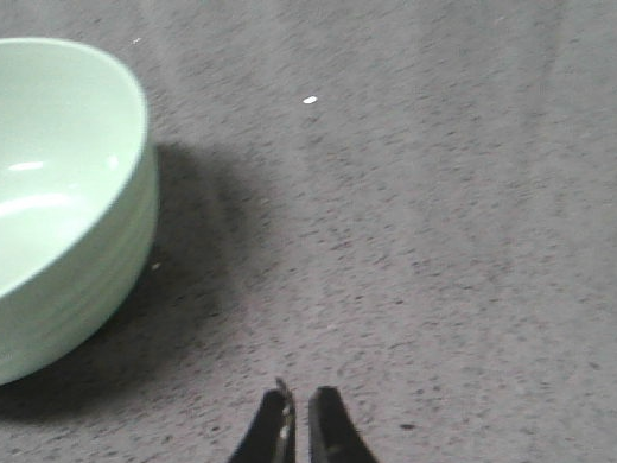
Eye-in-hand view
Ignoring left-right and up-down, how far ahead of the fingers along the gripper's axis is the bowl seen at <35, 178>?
Approx. 24.7cm
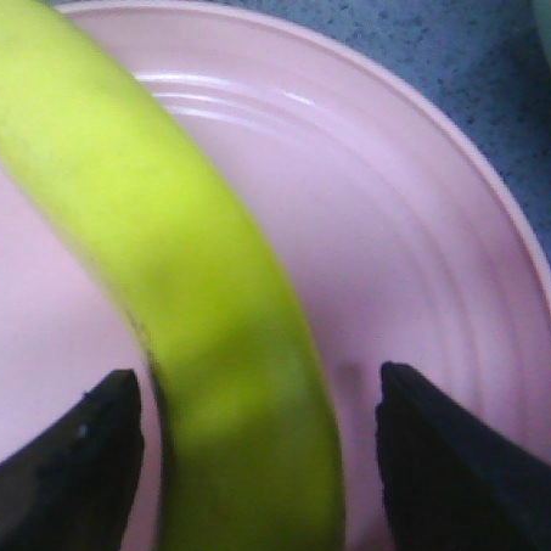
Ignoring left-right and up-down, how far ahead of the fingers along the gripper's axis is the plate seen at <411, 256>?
Approx. 5.2cm
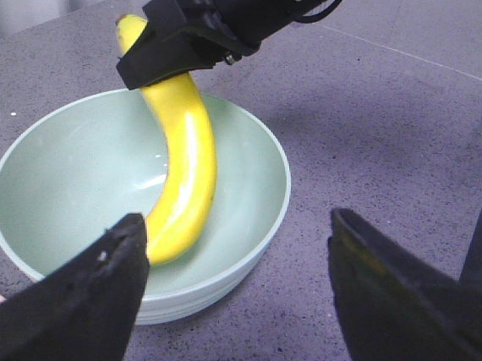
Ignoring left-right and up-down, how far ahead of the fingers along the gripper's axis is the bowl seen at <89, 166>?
Approx. 22.2cm
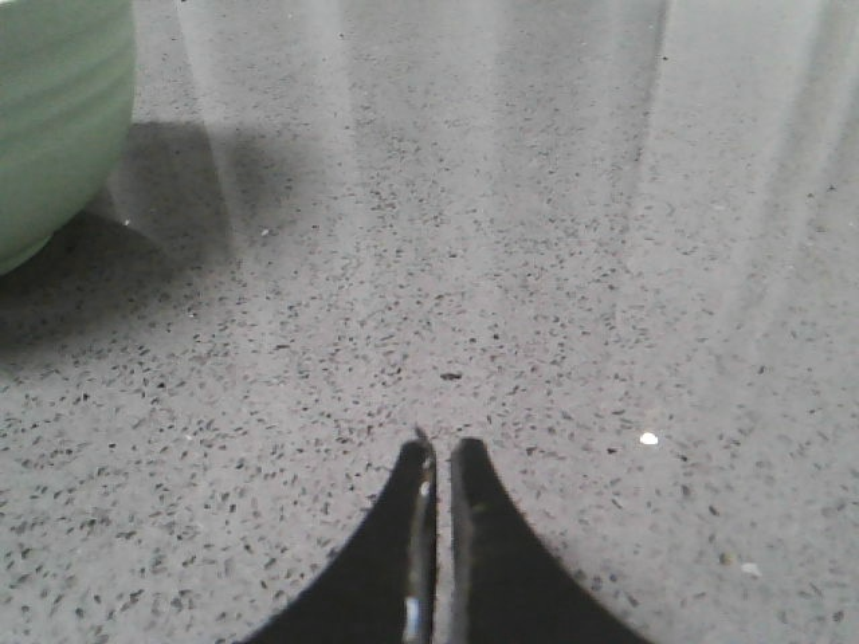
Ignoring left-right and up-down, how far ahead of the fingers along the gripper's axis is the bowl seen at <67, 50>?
Approx. 10.6cm
